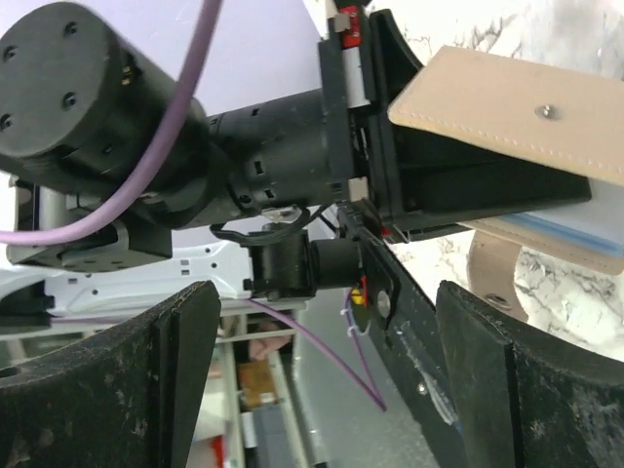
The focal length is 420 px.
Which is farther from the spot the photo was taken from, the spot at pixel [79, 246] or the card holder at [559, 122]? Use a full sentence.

Comparing how far the spot at pixel [79, 246] and the card holder at [559, 122] are from the camera, the farther is the spot at pixel [79, 246].

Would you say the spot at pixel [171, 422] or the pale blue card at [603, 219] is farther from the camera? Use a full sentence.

As for the spot at pixel [171, 422] and the pale blue card at [603, 219], the farther away is the pale blue card at [603, 219].

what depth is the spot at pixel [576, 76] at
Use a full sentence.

From where the picture was taken, the spot at pixel [576, 76] is about 16.2 centimeters away.

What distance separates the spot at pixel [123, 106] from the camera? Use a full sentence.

The camera's distance to the spot at pixel [123, 106] comes out to 14.5 centimeters.

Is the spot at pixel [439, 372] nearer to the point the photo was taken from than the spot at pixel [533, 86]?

No

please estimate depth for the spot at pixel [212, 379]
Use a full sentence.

Along the camera's viewing axis, the spot at pixel [212, 379] is 258.5 centimeters out.

